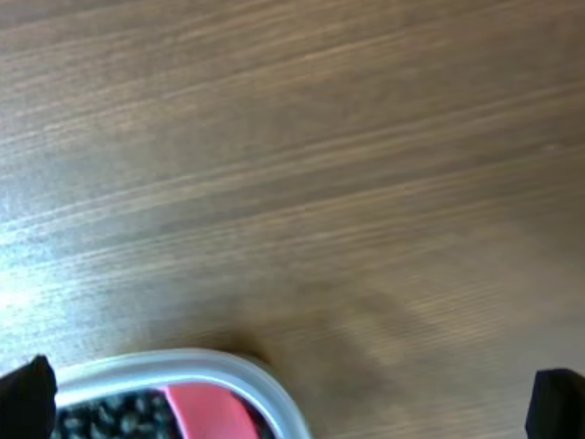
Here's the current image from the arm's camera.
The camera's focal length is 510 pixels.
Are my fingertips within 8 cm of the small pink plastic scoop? no
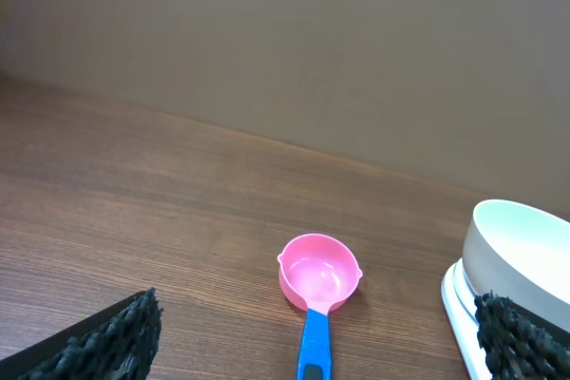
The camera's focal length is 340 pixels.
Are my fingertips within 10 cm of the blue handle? no
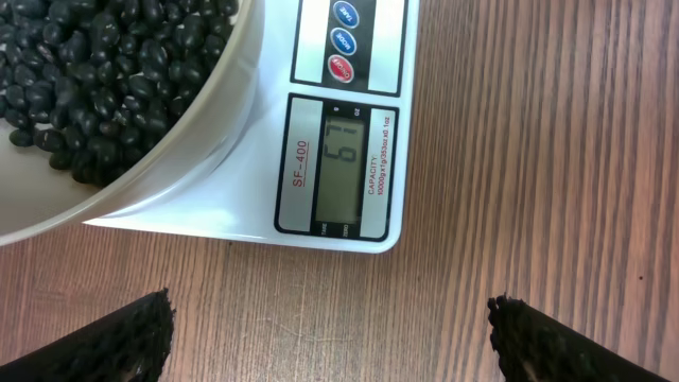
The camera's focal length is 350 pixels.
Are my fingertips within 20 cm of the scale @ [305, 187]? yes
